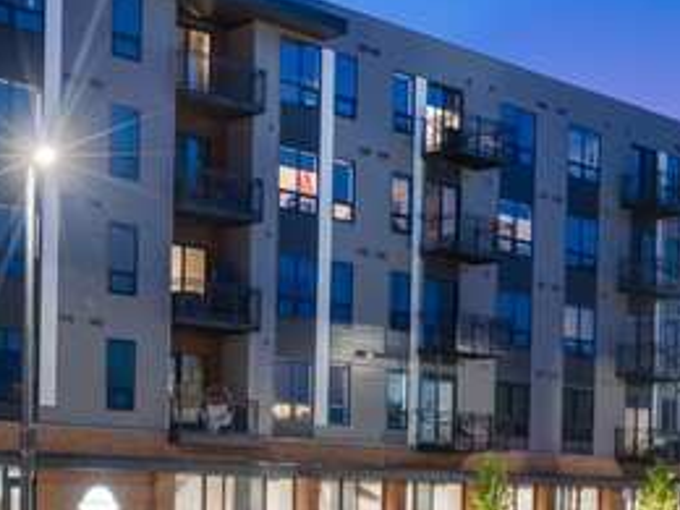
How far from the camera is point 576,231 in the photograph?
2321 inches

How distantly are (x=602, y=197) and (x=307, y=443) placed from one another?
745 inches

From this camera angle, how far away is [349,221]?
1958 inches

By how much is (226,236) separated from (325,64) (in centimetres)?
714

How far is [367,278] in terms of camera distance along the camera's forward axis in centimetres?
5016

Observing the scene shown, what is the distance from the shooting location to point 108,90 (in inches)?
1637

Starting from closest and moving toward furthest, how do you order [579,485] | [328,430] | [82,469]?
[82,469] → [328,430] → [579,485]

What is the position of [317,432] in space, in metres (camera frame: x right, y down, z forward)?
(-0.70, 5.65, 47.63)

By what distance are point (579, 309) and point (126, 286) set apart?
22.8 m

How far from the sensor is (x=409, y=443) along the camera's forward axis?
5073 cm

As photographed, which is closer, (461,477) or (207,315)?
(207,315)

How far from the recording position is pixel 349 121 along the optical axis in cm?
4987

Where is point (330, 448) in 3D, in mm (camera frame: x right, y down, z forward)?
(-280, 6171, 47762)

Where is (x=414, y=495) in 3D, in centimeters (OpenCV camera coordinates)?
(253, 815, 5087)

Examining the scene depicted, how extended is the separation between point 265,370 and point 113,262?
670cm

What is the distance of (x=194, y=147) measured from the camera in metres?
45.7

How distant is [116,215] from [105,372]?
4410 millimetres

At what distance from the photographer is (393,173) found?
5153 cm

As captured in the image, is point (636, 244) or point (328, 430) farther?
point (636, 244)

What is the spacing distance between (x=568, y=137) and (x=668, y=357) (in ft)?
32.6

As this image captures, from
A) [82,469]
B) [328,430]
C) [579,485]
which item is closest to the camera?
[82,469]

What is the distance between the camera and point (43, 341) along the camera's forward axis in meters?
39.2

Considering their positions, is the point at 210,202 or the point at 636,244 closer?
the point at 210,202
